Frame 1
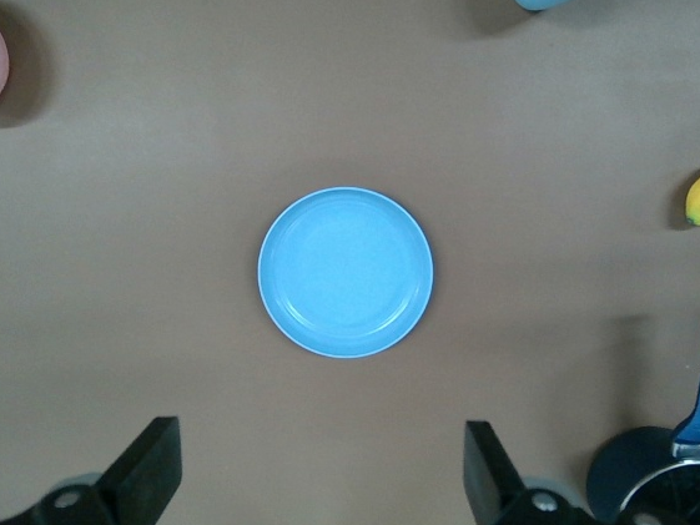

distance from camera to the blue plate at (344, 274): 56.1 centimeters
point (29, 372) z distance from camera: 60.0 centimeters
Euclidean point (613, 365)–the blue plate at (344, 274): 34.8 centimeters
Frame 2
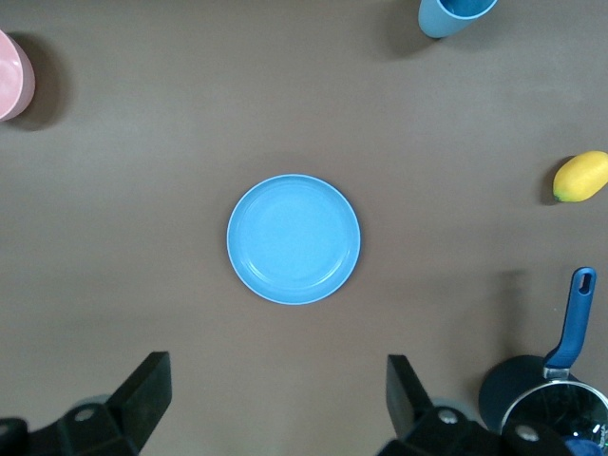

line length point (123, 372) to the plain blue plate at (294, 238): 36.8 centimeters
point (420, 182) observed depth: 55.2 centimeters
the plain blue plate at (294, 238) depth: 55.9 centimeters
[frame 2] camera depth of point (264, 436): 62.7 centimeters
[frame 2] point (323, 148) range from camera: 54.4 centimeters
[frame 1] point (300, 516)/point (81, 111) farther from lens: Point (300, 516)
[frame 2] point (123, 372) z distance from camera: 60.8 centimeters
